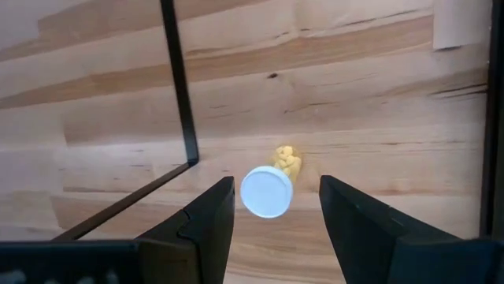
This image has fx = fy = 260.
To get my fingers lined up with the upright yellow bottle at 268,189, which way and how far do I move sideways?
0.5 cm to the left
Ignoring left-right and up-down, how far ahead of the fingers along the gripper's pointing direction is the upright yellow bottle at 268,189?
1.7 cm
